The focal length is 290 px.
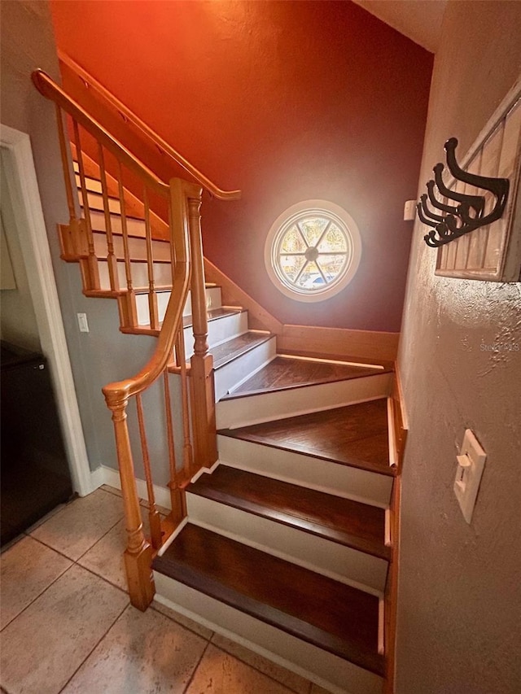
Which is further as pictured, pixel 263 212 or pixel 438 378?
pixel 263 212

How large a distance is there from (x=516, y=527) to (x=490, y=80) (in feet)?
2.60

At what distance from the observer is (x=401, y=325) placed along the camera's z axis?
2137 mm

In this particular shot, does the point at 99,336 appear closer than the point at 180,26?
Yes

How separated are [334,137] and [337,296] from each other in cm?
114

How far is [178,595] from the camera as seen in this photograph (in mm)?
1285

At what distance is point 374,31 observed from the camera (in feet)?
6.03

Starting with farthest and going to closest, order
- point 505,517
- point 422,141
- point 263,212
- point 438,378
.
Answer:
point 263,212, point 422,141, point 438,378, point 505,517

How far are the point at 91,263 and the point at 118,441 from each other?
105 centimetres

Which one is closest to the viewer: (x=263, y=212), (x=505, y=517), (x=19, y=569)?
(x=505, y=517)

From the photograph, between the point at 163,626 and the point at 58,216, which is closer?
the point at 163,626

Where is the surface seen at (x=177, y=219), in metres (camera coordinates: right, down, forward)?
(-0.36, -0.55, 1.24)

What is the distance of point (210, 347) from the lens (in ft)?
6.91

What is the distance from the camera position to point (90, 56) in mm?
2477

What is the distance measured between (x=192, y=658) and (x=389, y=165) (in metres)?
2.89

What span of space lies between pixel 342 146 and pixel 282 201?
0.55 meters

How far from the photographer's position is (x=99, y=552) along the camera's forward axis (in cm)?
157

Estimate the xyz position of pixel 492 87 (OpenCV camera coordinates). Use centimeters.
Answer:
(45, -51, 56)

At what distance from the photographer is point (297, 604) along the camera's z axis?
115 cm

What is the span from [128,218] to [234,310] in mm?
1094

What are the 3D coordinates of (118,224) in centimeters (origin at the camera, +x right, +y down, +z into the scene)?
(-110, -94, 223)

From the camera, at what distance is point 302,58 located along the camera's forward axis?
203 cm

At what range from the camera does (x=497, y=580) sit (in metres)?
0.35
